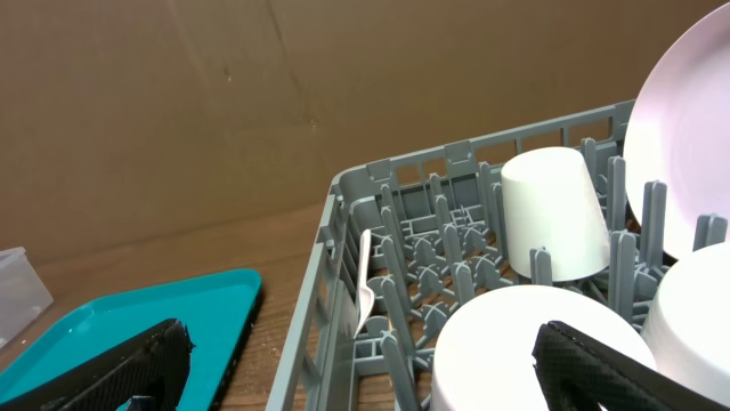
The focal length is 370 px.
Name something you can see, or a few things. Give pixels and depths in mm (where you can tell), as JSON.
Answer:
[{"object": "rack", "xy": [341, 228]}, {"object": "white fork", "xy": [364, 293], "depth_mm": 358}]

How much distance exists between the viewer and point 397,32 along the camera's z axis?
521mm

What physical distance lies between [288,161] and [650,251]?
49.8 centimetres

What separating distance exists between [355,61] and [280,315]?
36.8 centimetres

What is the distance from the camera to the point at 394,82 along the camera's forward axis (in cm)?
55.2

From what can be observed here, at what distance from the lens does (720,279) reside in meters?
0.185

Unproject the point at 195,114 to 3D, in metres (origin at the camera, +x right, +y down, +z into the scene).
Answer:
(-0.270, -0.146, 0.600)

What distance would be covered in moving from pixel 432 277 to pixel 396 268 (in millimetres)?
41

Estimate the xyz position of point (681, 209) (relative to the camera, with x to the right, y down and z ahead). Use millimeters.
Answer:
(267, 4, 305)

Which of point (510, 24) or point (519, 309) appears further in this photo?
point (510, 24)

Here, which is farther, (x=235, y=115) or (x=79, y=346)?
(x=235, y=115)

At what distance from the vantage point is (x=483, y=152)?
44.7cm

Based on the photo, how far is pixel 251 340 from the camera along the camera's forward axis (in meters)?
0.384

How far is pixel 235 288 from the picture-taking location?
18.72 inches

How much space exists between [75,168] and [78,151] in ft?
0.122

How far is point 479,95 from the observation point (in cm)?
54.9

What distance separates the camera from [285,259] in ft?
1.691

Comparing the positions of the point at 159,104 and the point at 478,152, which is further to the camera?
the point at 159,104
